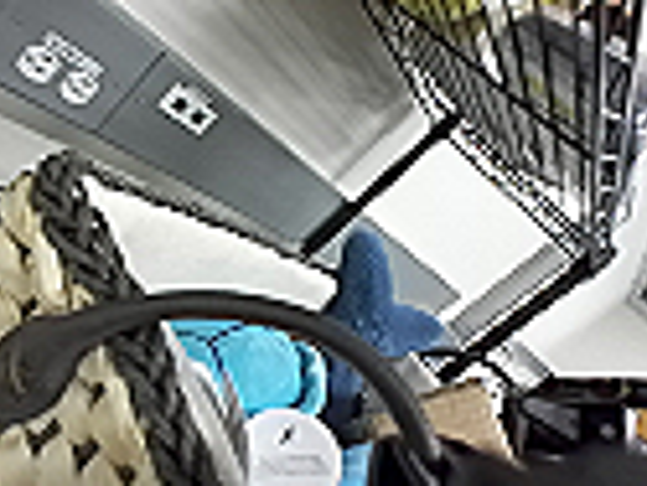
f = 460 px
Input: Compare the depth of the spot at pixel (x=266, y=157) and the spot at pixel (x=95, y=111). Which is farther?
Output: The spot at pixel (x=266, y=157) is deeper.
Input: Compare the depth of the spot at pixel (x=639, y=261) and the spot at pixel (x=90, y=126). Which is farther?
Output: The spot at pixel (x=639, y=261) is deeper.
Input: Compare the depth of the spot at pixel (x=540, y=266) and the spot at pixel (x=489, y=230). Which is farther?
Output: The spot at pixel (x=540, y=266) is deeper.
Input: Could you work out the distance between the spot at pixel (x=489, y=230) and the spot at pixel (x=266, y=157)?
Output: Roughly 89.3 cm.
